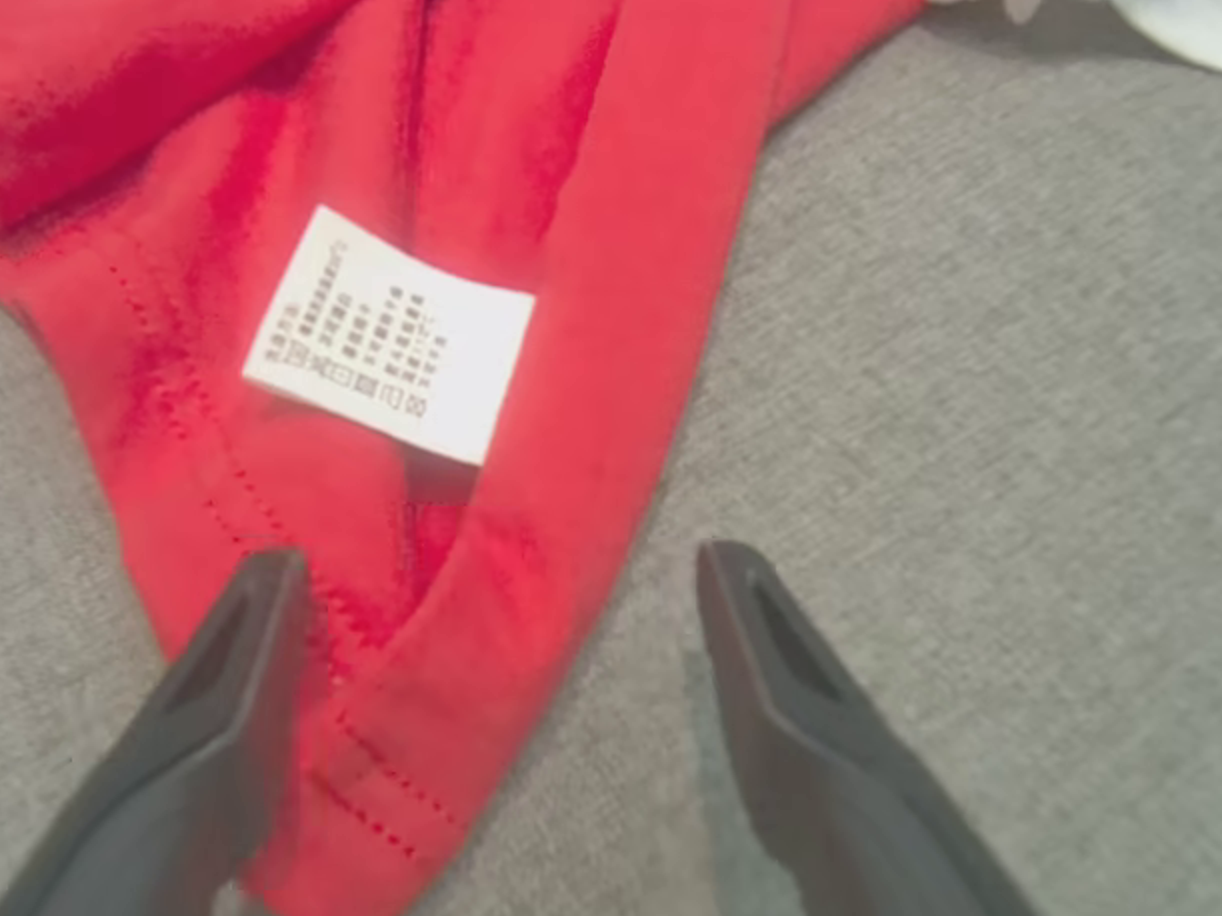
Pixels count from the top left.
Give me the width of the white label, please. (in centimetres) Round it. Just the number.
3
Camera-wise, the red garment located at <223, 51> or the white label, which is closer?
white label
